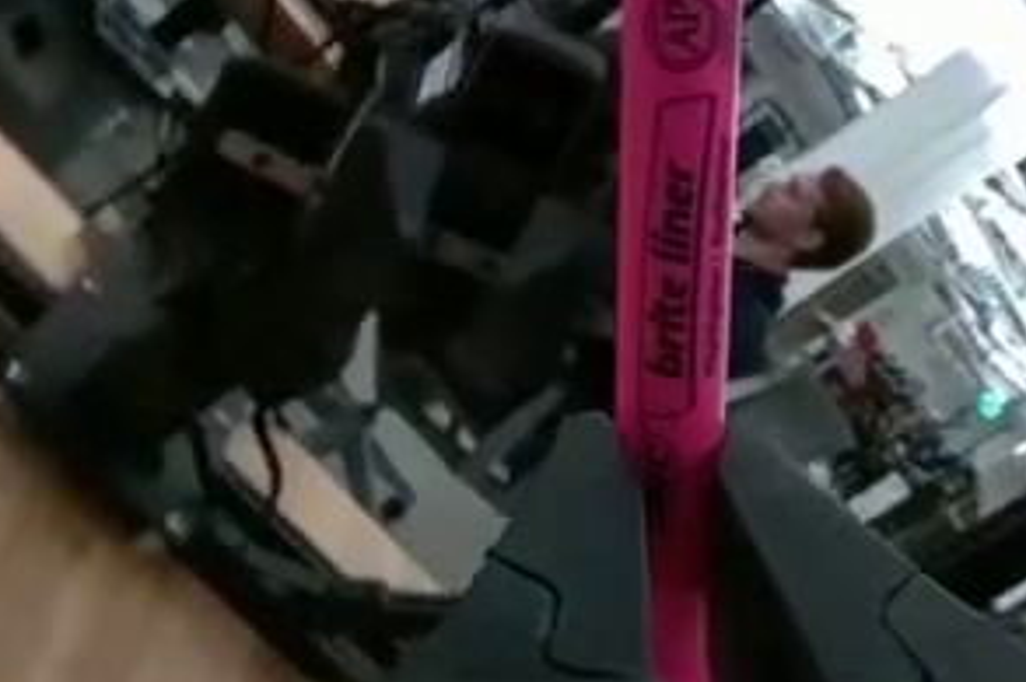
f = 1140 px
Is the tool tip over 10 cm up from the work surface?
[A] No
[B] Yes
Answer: [B]
